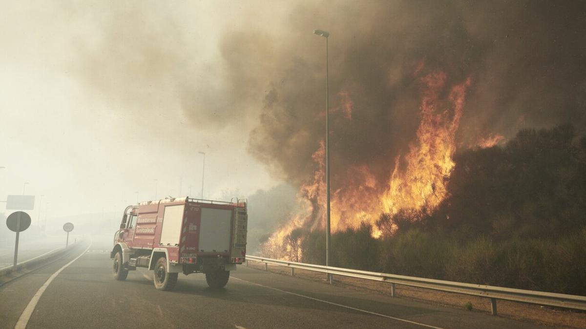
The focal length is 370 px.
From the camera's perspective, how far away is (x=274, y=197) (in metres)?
77.0

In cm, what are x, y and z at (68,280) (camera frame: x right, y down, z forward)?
(-778, 404, 1289)

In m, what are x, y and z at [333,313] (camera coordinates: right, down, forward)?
(0.92, 3.38, 8.46)

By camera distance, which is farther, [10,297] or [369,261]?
[369,261]

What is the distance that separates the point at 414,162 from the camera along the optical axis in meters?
24.5

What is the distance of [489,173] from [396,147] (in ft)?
20.5

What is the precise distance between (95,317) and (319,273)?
1313 cm

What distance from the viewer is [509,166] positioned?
23.4 metres

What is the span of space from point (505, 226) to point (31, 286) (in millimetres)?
21265

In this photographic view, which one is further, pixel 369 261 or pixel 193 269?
pixel 369 261

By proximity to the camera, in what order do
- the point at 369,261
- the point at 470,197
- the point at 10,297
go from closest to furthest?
the point at 10,297, the point at 369,261, the point at 470,197

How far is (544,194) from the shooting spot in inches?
813

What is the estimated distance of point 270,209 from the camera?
68.2 metres

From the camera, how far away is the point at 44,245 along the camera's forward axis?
50.6m

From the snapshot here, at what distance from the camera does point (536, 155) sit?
2312 centimetres

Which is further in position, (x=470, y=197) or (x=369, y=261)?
(x=470, y=197)

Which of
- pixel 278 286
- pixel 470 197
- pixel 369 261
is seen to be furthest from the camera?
pixel 470 197

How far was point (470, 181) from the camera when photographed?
78.6 feet

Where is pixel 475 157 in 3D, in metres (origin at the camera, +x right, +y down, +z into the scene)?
(12.54, -0.50, 25.55)

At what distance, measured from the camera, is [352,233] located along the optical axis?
20.6m

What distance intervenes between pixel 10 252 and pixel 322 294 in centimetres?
3517

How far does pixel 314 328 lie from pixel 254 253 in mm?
31777

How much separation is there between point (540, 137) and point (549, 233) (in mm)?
8947
